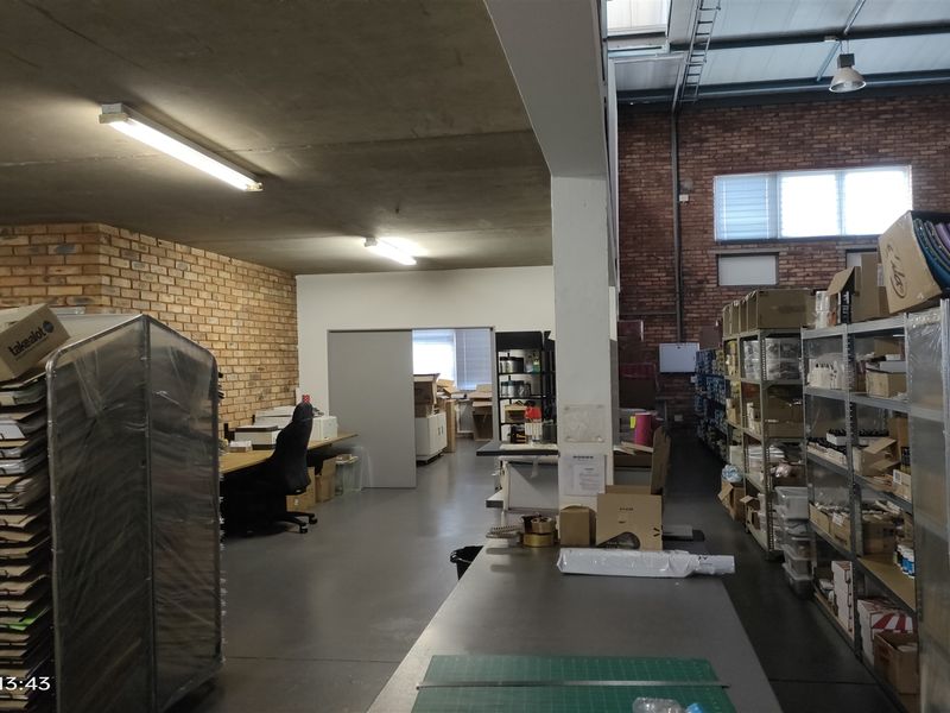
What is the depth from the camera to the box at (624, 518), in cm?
257.9
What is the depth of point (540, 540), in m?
2.61
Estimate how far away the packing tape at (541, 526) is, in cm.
263.0
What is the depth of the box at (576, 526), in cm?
263.8
